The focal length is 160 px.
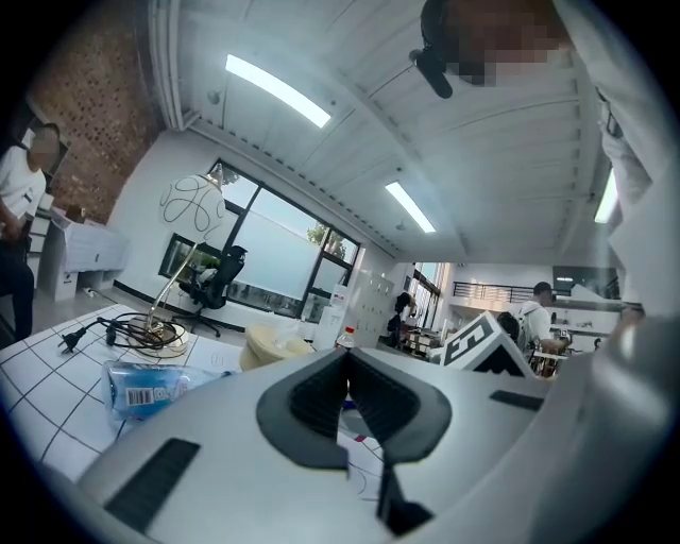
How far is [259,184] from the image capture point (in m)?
2.526

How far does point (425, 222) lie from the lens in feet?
7.258

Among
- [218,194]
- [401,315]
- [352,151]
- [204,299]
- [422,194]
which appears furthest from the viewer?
[401,315]

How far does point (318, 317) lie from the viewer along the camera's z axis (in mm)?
3458

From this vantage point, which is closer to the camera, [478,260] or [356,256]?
[478,260]

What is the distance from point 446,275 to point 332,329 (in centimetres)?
423.7

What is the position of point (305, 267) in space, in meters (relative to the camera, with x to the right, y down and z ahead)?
(-0.768, -0.099, 3.224)

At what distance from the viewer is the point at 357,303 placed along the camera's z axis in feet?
10.808

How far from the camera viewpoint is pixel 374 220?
3322 mm

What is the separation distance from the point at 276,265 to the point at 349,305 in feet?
5.641

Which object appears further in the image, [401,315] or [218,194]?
[401,315]

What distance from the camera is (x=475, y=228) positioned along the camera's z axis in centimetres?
232.1

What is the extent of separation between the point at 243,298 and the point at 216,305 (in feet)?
3.003

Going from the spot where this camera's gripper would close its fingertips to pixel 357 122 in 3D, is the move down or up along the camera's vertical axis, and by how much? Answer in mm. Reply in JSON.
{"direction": "up", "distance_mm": 1698}

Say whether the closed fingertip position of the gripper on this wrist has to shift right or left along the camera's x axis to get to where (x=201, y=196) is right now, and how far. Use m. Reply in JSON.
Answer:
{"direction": "left", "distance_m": 0.255}

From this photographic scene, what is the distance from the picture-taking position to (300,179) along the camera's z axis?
261.3 cm

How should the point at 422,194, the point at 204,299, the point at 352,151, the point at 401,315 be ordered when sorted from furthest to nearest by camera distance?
1. the point at 401,315
2. the point at 422,194
3. the point at 352,151
4. the point at 204,299

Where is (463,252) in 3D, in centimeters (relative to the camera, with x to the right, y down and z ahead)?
(249.4, -41.0, 287.3)

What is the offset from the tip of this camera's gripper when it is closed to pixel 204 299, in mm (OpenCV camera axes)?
(-1652, 268, 1442)

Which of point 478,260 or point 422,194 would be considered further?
point 478,260

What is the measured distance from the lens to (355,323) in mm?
3134

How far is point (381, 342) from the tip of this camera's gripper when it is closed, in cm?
441.5

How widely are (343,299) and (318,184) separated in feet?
7.123

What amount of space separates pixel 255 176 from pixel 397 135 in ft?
7.969

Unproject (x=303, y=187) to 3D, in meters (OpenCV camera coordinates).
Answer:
(-0.720, -1.531, 2.671)

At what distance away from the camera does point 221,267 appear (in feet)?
5.521

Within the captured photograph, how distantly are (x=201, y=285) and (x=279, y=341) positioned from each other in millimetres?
1980
